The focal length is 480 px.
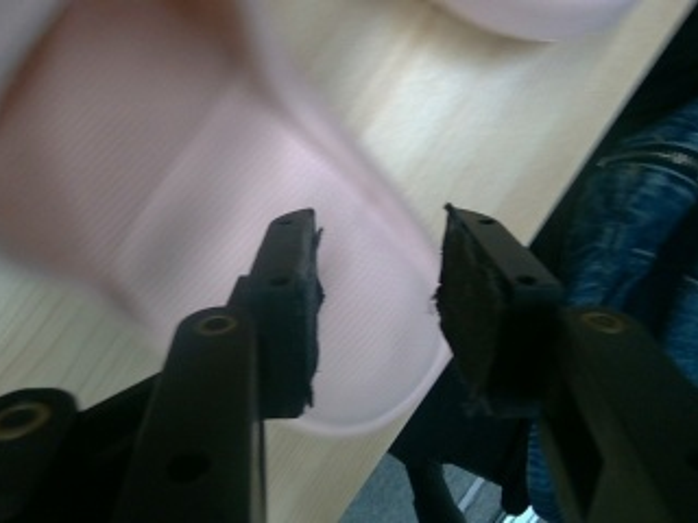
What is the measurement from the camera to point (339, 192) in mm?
173

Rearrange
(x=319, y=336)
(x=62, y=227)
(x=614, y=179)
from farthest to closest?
(x=614, y=179)
(x=319, y=336)
(x=62, y=227)

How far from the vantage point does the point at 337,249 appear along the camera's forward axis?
0.178m

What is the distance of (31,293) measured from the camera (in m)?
0.157

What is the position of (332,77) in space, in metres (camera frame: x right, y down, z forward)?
(-0.006, -0.064, 0.163)

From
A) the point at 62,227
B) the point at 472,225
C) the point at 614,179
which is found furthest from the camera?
the point at 614,179

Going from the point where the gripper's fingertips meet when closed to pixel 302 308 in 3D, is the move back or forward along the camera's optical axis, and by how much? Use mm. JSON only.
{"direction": "back", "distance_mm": 27}

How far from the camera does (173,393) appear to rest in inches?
2.43

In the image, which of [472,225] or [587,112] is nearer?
[472,225]

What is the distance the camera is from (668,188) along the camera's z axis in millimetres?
238

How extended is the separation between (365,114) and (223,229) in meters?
0.065

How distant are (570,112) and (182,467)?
0.189 metres

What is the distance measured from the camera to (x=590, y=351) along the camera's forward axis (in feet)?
0.228

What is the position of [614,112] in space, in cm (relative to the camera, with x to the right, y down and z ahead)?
(10.7, -6.0, 19.0)

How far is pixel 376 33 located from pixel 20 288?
0.485 feet

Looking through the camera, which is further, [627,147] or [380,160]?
[627,147]

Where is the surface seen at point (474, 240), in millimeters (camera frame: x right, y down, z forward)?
(26, -4, 98)

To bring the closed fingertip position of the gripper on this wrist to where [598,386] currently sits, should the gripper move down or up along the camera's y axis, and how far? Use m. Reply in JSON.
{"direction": "down", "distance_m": 0.021}

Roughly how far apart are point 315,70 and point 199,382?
0.419 ft

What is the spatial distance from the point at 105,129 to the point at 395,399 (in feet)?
0.486

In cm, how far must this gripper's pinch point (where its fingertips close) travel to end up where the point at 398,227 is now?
7.6

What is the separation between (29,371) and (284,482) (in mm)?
105

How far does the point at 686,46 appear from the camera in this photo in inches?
10.56

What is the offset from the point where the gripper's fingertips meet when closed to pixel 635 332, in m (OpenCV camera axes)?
(0.041, 0.016, -0.033)

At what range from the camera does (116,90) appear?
149mm

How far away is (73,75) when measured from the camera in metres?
0.146
